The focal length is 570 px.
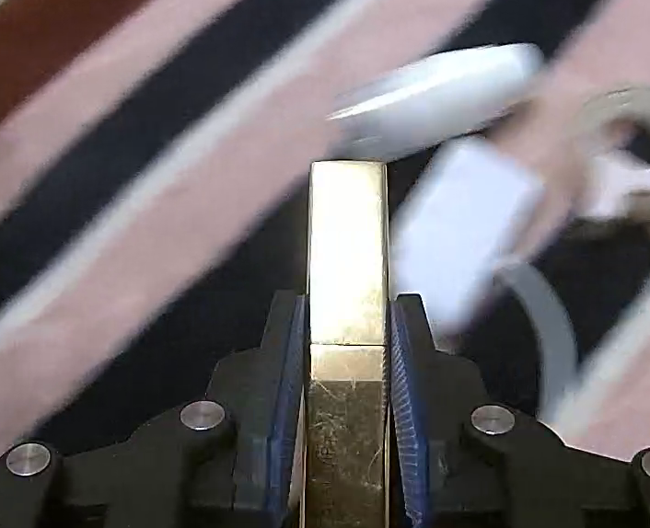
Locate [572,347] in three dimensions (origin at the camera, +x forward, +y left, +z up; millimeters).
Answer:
(138, -64, -24)

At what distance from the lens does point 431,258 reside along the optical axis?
14.8cm

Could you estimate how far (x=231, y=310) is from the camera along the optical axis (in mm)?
158

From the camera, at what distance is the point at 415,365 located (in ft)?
0.316

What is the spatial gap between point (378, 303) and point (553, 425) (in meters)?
0.061

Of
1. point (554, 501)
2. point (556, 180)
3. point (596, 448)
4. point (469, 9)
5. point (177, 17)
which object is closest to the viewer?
point (554, 501)

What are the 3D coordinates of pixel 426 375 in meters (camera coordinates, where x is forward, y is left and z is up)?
(0.094, -0.017, -0.019)

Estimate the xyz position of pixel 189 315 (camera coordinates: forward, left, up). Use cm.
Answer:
(16.0, 3.9, -1.6)

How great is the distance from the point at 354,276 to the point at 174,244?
0.071 m

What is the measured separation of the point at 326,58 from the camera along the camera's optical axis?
175mm

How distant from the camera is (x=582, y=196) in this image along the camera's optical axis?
0.148 meters

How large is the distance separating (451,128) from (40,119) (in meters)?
0.148

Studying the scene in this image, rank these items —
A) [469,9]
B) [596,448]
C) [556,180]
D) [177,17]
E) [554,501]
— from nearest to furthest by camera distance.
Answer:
1. [554,501]
2. [596,448]
3. [556,180]
4. [469,9]
5. [177,17]

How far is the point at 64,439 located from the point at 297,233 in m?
0.096

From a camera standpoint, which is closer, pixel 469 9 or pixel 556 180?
pixel 556 180

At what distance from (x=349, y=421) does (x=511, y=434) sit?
0.039m

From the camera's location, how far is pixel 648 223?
0.138 meters

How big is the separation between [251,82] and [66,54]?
0.274 ft

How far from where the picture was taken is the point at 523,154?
0.154 meters

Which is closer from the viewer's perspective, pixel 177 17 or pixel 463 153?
pixel 463 153

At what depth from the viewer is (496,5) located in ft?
0.556

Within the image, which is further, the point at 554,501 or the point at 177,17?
the point at 177,17

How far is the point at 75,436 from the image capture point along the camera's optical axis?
154mm
